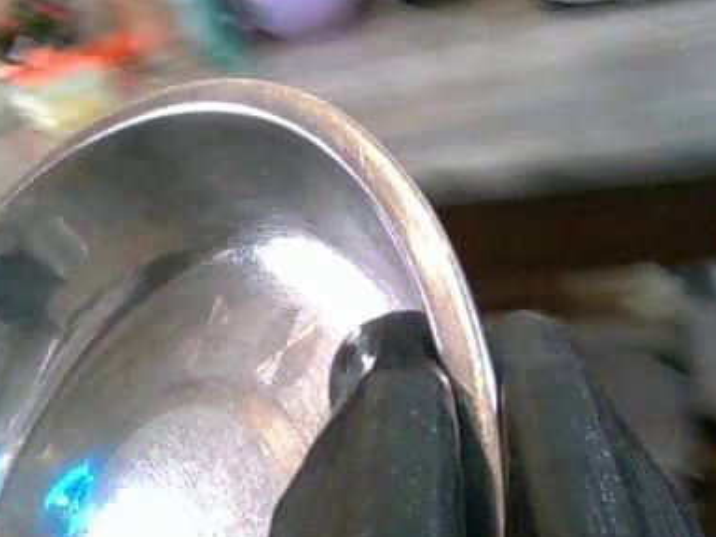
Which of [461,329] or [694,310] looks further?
[694,310]

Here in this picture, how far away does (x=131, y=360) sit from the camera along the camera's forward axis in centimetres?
17.2

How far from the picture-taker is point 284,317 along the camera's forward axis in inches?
5.66

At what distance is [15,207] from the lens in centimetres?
17.5

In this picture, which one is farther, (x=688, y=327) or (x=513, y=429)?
(x=688, y=327)

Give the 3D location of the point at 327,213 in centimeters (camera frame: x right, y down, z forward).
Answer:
(-0.5, -0.9, 12.9)

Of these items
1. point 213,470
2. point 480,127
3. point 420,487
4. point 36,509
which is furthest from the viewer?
point 480,127

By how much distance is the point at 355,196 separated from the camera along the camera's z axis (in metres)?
0.111

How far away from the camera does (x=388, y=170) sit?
99mm

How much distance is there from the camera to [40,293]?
18.2cm

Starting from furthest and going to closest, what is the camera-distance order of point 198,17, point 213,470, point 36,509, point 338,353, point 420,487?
point 198,17 > point 36,509 > point 213,470 > point 338,353 > point 420,487

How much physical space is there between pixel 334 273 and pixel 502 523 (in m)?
0.074

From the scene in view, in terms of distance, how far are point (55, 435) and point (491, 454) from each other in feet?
0.455

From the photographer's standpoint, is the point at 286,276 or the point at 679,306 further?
the point at 679,306

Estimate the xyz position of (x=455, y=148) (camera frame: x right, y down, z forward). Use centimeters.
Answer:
(6.0, -7.3, 46.0)

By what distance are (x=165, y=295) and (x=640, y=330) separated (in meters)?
0.897

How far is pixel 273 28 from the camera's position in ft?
2.929

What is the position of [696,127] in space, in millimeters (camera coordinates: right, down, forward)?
(187, -78, 410)

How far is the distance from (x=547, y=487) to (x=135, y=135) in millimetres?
116

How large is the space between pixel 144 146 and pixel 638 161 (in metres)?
0.306

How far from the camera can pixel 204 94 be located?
135 mm

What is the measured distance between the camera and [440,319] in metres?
0.083

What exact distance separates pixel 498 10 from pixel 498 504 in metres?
0.845
